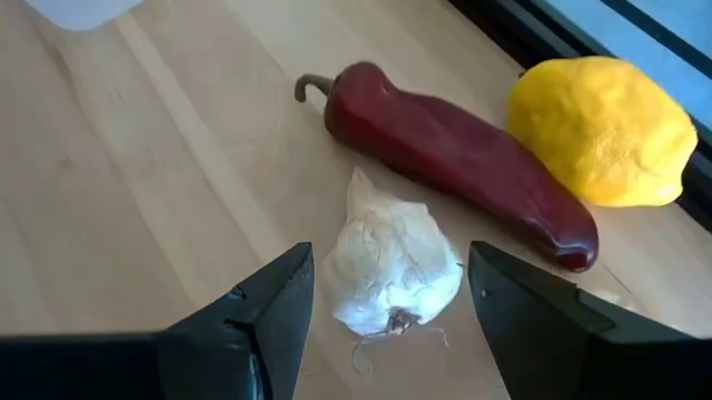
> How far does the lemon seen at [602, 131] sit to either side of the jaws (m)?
0.075m right, approximately.
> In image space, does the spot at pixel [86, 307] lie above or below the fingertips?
In the photo, the spot at pixel [86, 307] is below the fingertips.
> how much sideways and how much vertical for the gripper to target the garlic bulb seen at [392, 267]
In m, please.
Adjust 0.001m right and 0.002m down.
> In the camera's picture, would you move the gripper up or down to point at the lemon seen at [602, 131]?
Up from the camera's view.
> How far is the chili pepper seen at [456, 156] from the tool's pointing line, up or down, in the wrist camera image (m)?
Just 0.023m up.
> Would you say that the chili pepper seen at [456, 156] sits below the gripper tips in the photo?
No.
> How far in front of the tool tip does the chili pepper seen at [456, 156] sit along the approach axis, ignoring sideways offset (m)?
It's 0.035m.
